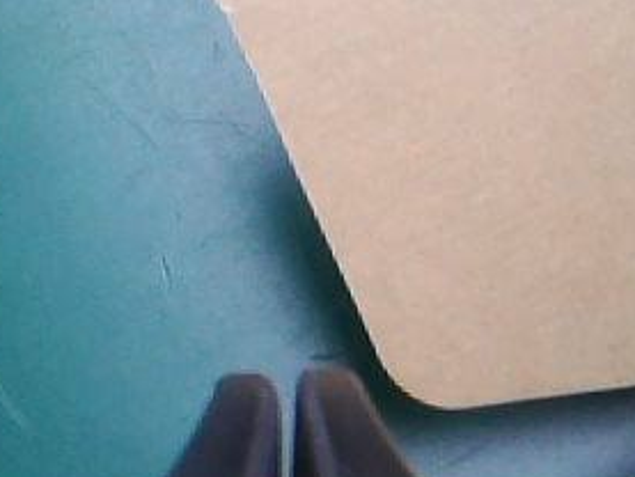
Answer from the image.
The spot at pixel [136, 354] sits 31.6 centimetres from the camera.
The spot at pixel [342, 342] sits 31.8 centimetres from the camera.
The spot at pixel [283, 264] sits 32.4 centimetres from the camera.
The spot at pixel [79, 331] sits 31.8 centimetres from the camera.
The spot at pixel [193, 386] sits 31.4 centimetres from the camera.
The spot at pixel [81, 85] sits 34.0 centimetres from the camera.
